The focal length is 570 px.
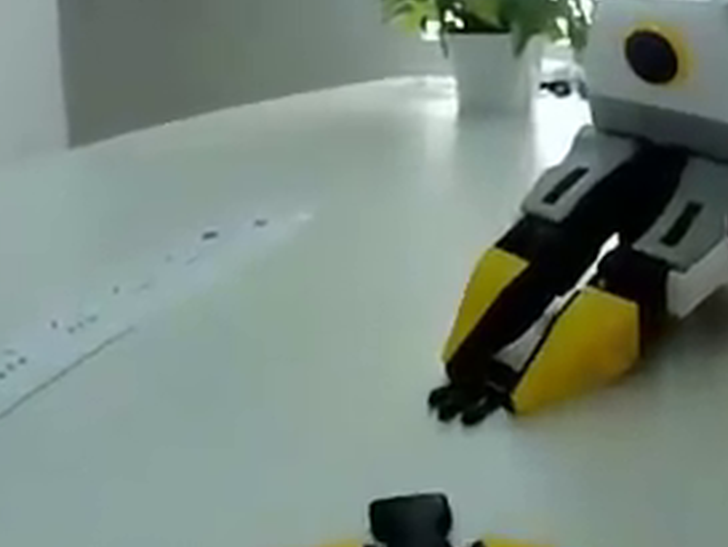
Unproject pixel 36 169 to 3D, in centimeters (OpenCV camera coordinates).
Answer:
(-45.7, -14.4, 68.3)

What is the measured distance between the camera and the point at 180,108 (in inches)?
110.10

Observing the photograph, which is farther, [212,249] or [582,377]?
[212,249]

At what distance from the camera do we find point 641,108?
0.649 feet

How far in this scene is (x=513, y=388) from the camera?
0.601 feet

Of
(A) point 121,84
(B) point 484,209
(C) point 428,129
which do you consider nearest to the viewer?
(B) point 484,209

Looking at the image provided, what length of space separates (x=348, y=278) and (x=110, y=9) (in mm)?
3205

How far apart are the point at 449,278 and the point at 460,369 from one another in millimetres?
89

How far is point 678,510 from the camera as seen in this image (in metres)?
0.129

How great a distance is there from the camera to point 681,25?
0.165 meters

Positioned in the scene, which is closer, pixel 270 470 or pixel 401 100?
pixel 270 470

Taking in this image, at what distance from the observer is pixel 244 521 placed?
14.2cm

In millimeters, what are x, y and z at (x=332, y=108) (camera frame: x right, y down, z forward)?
(-60, -294, 984)

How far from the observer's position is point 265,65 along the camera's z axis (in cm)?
253.1

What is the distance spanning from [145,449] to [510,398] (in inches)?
4.80

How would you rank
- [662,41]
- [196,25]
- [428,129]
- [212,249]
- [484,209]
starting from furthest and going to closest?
[196,25]
[428,129]
[484,209]
[212,249]
[662,41]

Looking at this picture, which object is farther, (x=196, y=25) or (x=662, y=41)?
(x=196, y=25)

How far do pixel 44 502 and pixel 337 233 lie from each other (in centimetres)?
24.2

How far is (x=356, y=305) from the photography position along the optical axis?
10.18 inches

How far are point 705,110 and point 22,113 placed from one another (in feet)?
8.518

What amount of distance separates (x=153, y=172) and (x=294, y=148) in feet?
0.531

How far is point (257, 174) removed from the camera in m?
0.518

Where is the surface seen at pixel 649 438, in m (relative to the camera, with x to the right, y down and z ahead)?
(0.090, 0.053, 0.159)
